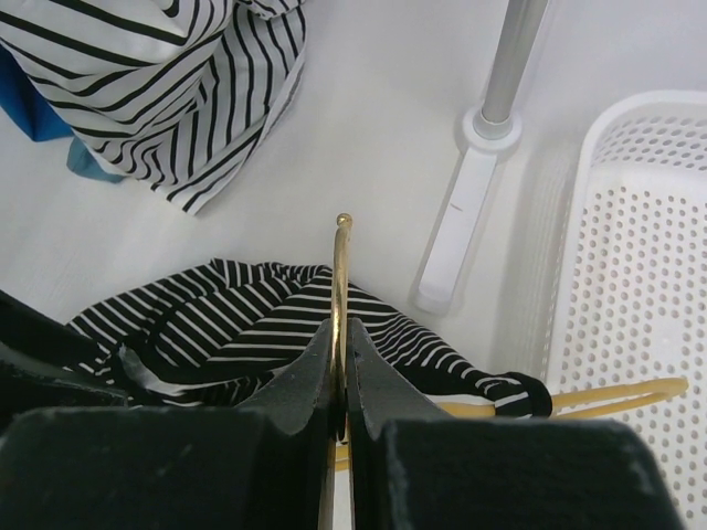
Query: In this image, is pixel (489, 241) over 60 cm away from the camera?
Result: no
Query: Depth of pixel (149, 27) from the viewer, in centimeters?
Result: approx. 23.1 cm
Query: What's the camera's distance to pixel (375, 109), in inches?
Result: approx. 17.5 in
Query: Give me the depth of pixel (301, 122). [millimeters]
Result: approx. 447 mm
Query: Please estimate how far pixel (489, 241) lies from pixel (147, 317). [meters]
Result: approx. 0.311 m
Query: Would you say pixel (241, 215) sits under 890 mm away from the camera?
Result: yes
